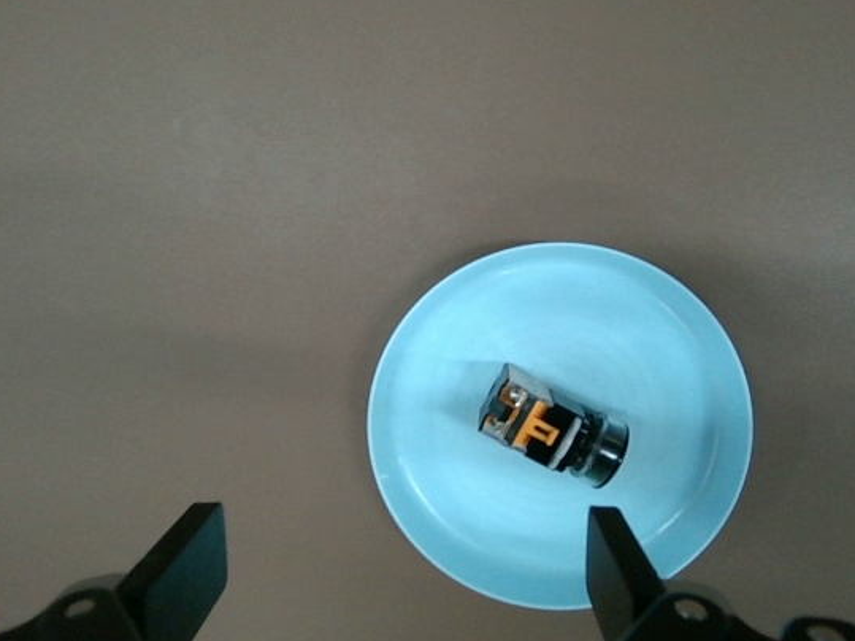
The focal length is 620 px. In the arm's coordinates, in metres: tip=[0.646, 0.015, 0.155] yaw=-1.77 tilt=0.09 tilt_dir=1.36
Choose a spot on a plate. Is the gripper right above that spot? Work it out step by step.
Plate: pixel (440, 379)
Spot straight below the gripper: (450, 400)
Error right in the image ~ -0.005 m
Error up in the image ~ 0.011 m
Image right, in the arm's axes = (cos(yaw), sin(yaw)) = (cos(-1.77), sin(-1.77)) = (-0.198, -0.980)
Image up, in the arm's axes = (-sin(yaw), cos(yaw)) = (0.980, -0.198)
Move = error right * image right + error up * image up = -0.005 * (-0.198, -0.980) + 0.011 * (0.980, -0.198) = (0.012, 0.003) m
Goal = tip + move = (0.646, 0.015) + (0.012, 0.003) = (0.658, 0.018) m
Distance to move = sqrt(0.012**2 + 0.003**2) = 0.012 m
Lined up (within 0.02 m)? 0.012 < 0.02, so yes
